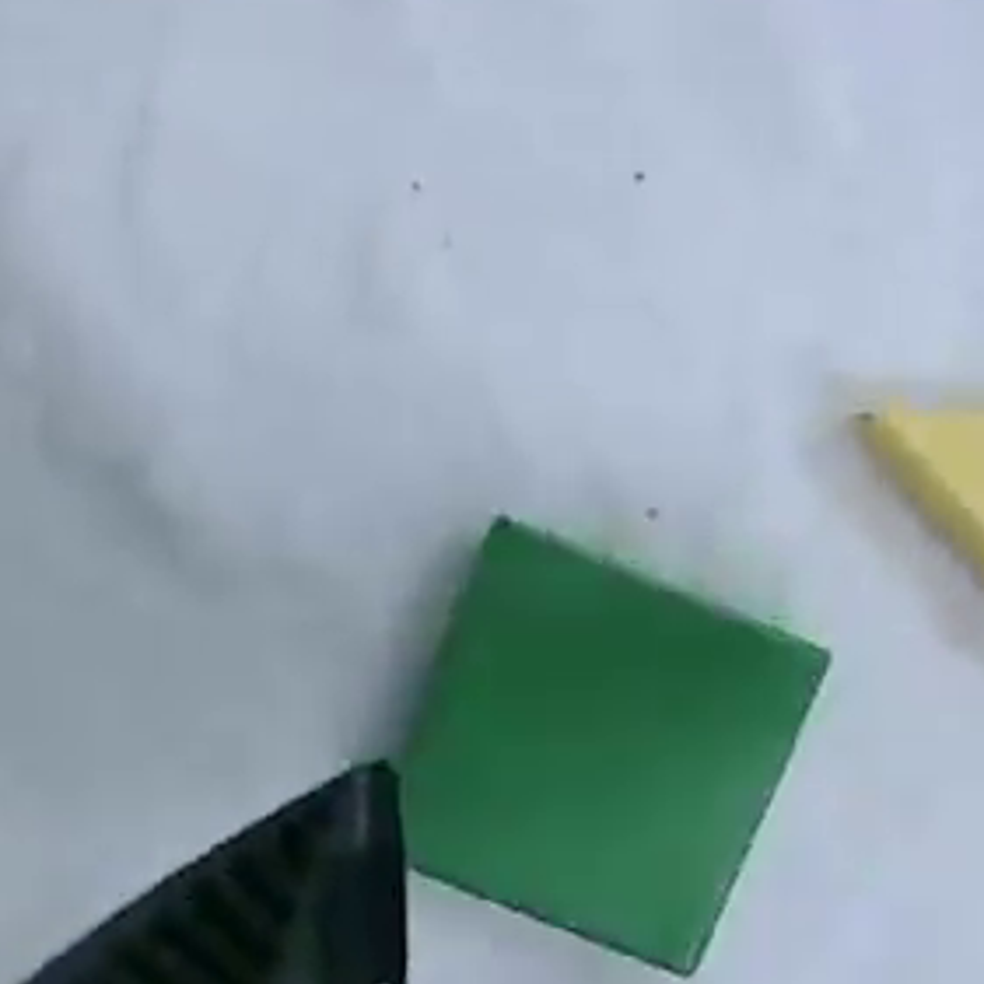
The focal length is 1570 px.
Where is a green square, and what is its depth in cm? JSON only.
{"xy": [611, 723], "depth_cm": 15.7}
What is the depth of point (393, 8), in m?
0.156
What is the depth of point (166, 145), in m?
0.156
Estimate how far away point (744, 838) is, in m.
0.158
